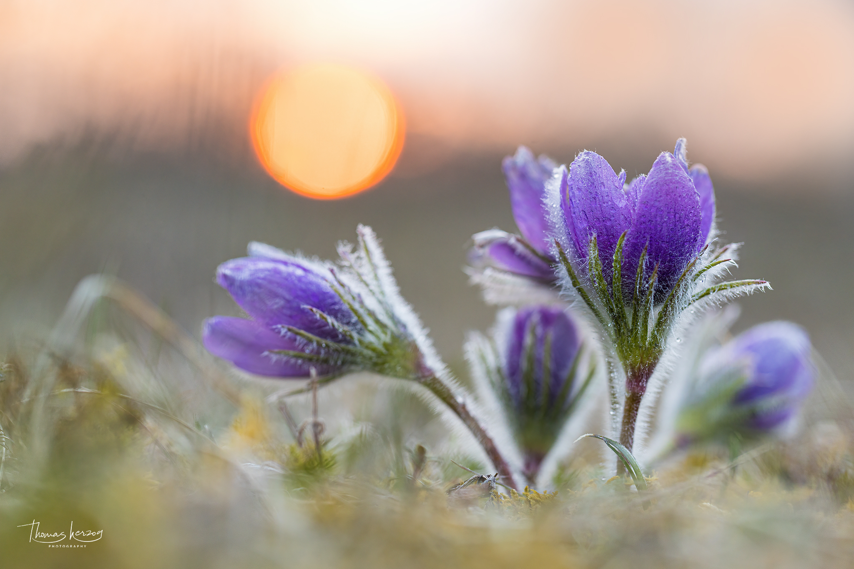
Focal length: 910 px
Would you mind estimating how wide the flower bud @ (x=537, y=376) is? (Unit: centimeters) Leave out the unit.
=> 2.6
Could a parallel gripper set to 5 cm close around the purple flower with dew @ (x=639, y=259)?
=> yes
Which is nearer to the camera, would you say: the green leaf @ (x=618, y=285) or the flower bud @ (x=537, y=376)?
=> green leaf
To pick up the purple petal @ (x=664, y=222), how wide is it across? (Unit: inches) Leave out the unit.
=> 0.5
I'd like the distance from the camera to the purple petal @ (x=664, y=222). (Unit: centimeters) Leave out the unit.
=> 17.6
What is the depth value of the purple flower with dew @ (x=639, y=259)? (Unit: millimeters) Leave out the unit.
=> 180
